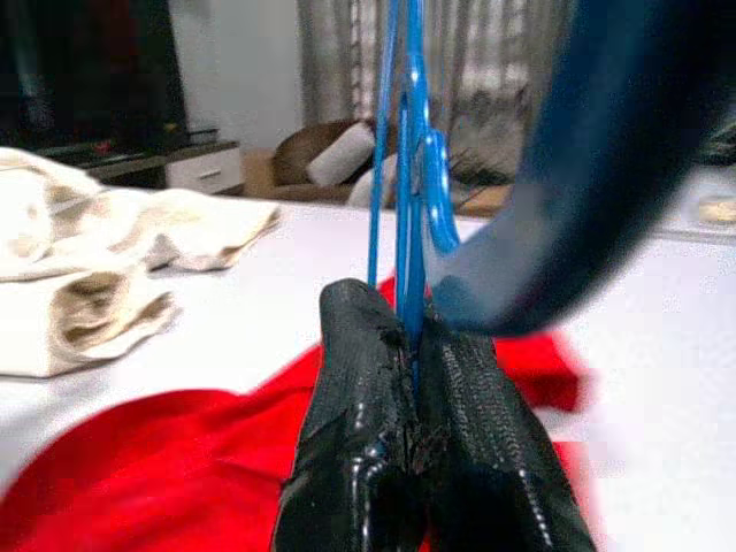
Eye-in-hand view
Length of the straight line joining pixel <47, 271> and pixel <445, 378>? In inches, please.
roughly 22.6 inches
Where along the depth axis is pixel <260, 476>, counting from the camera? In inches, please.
roughly 9.1 inches
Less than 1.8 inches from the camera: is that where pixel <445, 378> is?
nope
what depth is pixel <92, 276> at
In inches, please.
roughly 17.4 inches
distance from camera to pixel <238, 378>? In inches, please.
roughly 14.7 inches
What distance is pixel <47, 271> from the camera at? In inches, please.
roughly 20.0 inches
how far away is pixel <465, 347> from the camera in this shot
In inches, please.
roughly 2.8 inches
